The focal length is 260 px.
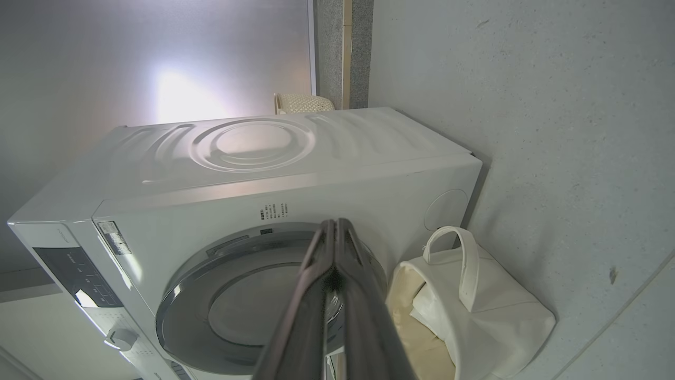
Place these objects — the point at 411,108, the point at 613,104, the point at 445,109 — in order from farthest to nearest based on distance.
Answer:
1. the point at 411,108
2. the point at 445,109
3. the point at 613,104

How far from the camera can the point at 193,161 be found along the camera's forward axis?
0.465 metres

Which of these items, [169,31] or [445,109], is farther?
[169,31]

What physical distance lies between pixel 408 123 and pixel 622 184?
1.433ft

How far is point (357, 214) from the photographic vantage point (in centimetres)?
46.9

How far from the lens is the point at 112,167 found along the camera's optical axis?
1.454ft

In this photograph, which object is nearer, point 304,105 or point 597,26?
point 597,26

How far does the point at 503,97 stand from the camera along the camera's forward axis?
0.471 m

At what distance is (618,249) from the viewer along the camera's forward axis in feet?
1.100

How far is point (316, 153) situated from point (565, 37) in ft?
1.404

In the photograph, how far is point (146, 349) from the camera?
0.493 meters

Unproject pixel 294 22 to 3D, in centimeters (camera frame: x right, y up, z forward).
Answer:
(-17.1, 68.4, 106.7)

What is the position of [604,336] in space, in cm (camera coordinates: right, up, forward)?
(39.9, -22.1, 36.0)

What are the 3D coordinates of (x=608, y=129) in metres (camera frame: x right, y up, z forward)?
(0.362, 0.077, 0.328)

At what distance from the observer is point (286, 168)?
1.505ft

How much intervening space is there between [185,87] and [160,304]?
0.932 metres

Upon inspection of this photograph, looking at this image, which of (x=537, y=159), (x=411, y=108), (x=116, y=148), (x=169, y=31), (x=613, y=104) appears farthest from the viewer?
(x=169, y=31)

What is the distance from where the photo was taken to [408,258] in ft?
1.907

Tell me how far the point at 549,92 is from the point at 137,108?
1309 mm

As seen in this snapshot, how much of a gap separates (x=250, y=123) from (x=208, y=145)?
146 millimetres

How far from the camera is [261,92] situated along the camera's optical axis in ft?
3.772

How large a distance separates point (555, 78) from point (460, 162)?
19.0 centimetres

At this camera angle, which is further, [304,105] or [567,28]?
[304,105]
